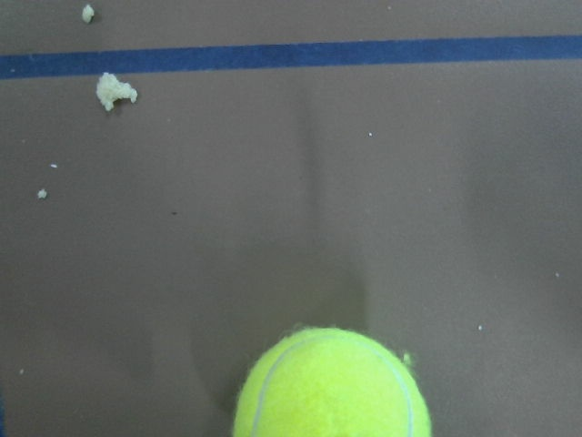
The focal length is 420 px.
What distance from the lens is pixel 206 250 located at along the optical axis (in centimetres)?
18.1

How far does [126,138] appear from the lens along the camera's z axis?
0.587 ft

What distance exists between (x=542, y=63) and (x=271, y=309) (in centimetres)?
15.5

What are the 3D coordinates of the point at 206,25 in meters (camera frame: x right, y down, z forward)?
(-0.035, -0.082, 0.177)

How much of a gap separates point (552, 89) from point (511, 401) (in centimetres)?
13.6

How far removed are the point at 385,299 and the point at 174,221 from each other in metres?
0.097

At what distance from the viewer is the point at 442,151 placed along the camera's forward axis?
17.9 cm

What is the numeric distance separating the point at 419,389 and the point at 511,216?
84 millimetres

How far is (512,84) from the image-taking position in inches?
7.00

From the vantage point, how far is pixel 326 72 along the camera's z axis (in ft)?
0.583

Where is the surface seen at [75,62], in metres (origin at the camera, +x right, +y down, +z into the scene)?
(-0.091, -0.067, 0.178)

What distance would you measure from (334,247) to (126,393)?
110 millimetres

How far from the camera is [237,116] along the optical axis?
178 mm

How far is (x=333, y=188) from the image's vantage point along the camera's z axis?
180 mm

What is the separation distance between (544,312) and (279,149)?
134 mm

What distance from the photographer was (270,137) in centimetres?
17.9

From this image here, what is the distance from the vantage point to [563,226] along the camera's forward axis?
0.181 m

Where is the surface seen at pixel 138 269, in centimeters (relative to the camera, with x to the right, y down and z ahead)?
(-6.5, 2.1, 18.1)
